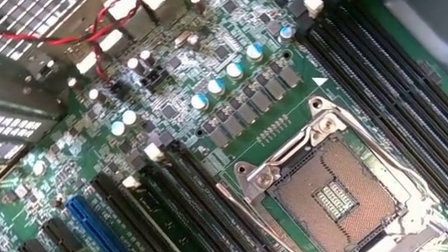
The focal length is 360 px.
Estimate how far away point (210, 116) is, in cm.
21.0
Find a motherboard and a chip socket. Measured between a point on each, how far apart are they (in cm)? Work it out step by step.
Motherboard: at (274, 126), depth ≈ 20.5 cm
Chip socket: at (330, 191), depth ≈ 20.3 cm
Difference in the image plane ≈ 4.8 cm
Depth difference = 20.5 - 20.3 = 0.2 cm
Straight-line distance = √(difference in the image plane² + depth difference²) = √(4.8² + 0.2²) = 4.8 cm
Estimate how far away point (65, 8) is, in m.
0.176
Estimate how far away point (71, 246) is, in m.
0.212
